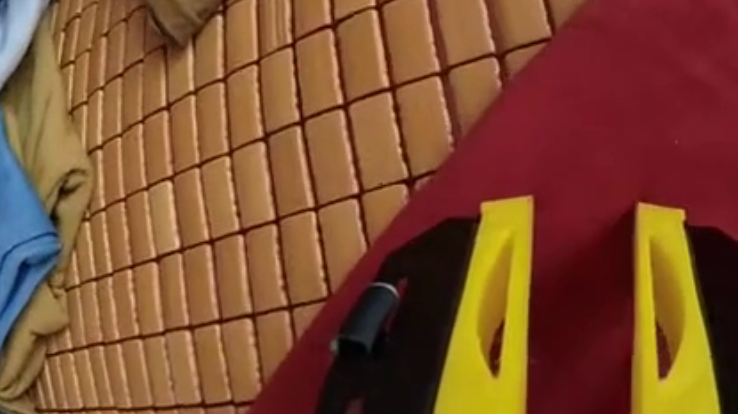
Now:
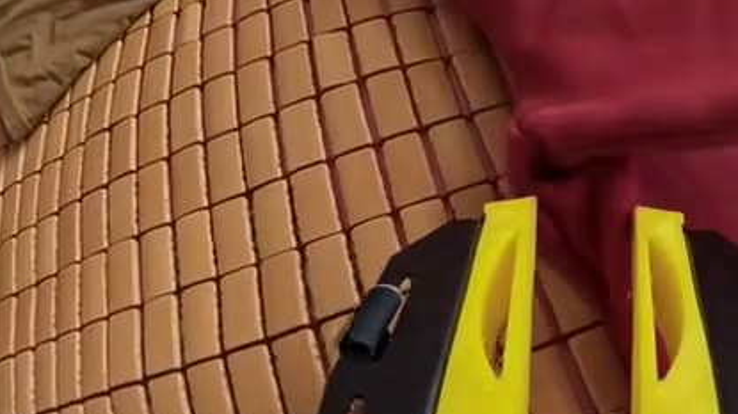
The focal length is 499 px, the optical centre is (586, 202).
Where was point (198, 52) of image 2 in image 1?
out of view
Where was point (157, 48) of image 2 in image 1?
out of view
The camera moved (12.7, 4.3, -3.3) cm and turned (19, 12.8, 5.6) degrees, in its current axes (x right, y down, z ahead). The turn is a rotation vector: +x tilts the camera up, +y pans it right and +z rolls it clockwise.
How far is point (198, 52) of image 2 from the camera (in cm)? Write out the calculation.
In image 1: out of view, so can't triangulate
Depth by eye ≈ 24.0 cm
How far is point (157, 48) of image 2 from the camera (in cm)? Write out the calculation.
In image 1: out of view, so can't triangulate
Depth by eye ≈ 24.0 cm
